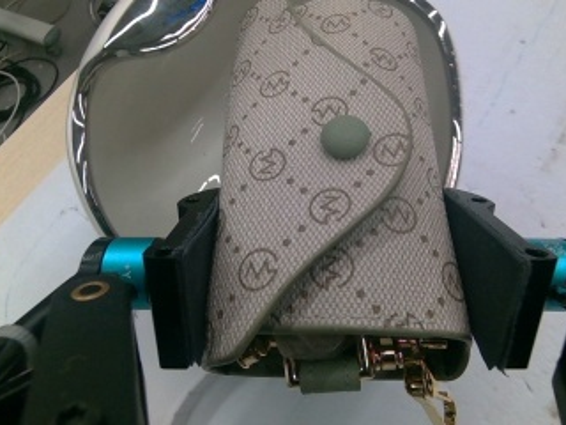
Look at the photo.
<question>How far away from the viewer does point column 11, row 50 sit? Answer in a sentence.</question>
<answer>From the lens, point column 11, row 50 is about 1266 mm away.</answer>
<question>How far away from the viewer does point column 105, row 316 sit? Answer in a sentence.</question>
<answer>From the lens, point column 105, row 316 is about 63 mm away.</answer>
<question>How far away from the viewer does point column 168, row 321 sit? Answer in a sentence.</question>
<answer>From the lens, point column 168, row 321 is about 75 mm away.</answer>
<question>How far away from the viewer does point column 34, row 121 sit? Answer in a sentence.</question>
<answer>From the lens, point column 34, row 121 is about 294 mm away.</answer>
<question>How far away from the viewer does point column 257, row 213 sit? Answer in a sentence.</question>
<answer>From the lens, point column 257, row 213 is about 85 mm away.</answer>
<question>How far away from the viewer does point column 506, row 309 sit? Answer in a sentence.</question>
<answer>From the lens, point column 506, row 309 is about 71 mm away.</answer>
